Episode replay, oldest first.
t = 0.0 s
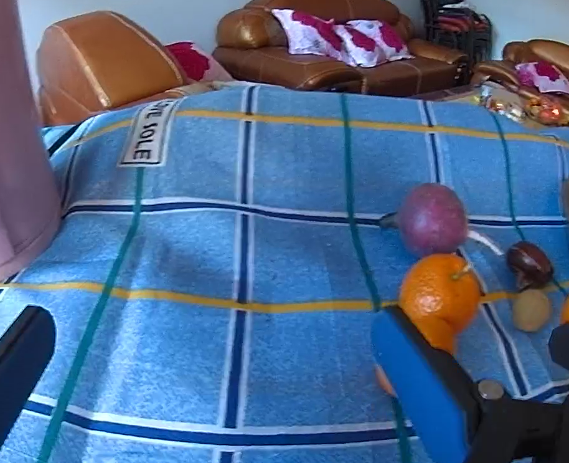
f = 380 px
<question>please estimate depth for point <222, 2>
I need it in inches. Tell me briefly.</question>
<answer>Depth: 88.9 inches.</answer>
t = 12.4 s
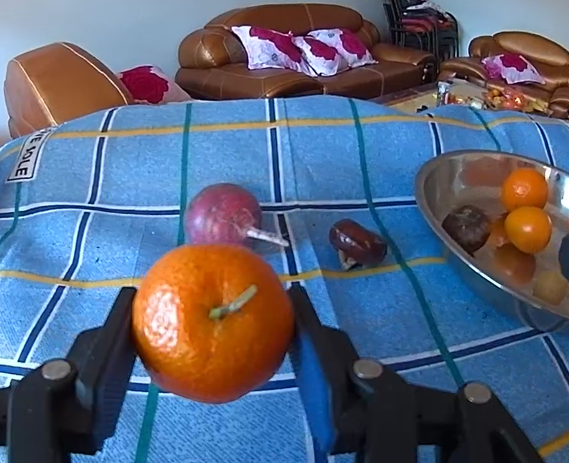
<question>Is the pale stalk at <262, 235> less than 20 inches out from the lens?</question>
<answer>Yes.</answer>
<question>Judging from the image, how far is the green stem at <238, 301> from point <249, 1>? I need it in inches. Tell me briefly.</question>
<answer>Straight line: 122.7 inches.</answer>
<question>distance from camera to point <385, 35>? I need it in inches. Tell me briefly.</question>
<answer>Somewhere near 149.5 inches.</answer>
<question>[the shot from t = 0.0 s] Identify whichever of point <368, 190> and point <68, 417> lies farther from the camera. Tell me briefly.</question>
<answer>Point <368, 190> is farther.</answer>
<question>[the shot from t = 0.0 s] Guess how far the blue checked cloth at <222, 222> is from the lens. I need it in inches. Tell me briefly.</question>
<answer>Looks like 9.8 inches.</answer>
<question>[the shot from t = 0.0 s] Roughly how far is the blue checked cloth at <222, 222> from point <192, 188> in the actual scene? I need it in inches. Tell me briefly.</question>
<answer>roughly 1.5 inches</answer>
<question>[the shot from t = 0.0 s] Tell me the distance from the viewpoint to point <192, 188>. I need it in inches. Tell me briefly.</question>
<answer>Roughly 10.4 inches.</answer>
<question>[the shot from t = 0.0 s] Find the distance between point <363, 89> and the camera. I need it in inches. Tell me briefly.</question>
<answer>It's 83.9 inches away.</answer>
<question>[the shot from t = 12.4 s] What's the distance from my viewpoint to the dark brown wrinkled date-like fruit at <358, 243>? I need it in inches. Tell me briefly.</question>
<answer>Roughly 9.4 inches from the viewpoint.</answer>
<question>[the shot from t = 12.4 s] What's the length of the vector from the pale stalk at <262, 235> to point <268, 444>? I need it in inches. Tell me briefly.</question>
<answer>Straight line: 5.2 inches.</answer>
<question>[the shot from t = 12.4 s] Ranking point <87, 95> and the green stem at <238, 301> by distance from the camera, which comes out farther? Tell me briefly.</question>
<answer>Point <87, 95> is farther.</answer>
